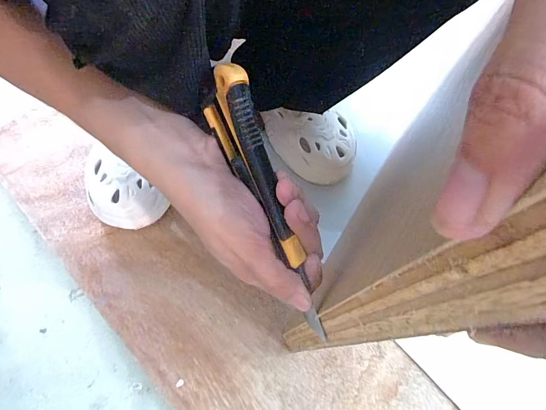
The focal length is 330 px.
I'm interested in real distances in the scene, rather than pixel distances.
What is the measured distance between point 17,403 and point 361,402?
365mm

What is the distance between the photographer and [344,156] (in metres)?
0.45

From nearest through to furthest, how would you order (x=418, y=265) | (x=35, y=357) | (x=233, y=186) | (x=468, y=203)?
(x=468, y=203) < (x=418, y=265) < (x=233, y=186) < (x=35, y=357)

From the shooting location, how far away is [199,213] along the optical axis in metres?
0.20

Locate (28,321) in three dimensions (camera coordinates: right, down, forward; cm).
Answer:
(-28.4, 13.5, 38.6)

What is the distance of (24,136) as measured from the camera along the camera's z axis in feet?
1.54

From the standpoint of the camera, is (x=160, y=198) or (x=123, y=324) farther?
(x=160, y=198)

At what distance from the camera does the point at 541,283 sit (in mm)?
66

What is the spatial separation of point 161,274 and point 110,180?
127 mm

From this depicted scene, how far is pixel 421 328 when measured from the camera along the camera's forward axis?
112 mm

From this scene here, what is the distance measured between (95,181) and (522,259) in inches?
16.84

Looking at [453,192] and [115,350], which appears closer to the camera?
[453,192]

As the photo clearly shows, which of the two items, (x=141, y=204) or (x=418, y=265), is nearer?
(x=418, y=265)

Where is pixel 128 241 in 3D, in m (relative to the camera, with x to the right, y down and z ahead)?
(-0.182, 0.045, 0.418)

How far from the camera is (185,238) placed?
0.43 meters

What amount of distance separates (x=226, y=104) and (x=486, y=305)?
0.16 metres

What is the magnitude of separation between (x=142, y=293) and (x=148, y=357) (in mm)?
70

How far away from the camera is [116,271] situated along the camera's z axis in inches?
15.79

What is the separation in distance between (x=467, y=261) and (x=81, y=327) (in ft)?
1.42

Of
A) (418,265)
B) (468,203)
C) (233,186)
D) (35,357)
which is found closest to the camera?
(468,203)

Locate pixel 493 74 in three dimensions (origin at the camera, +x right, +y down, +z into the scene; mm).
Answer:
(41, -24, 62)

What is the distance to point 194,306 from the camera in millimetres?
393

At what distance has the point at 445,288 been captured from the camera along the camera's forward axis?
0.09 meters
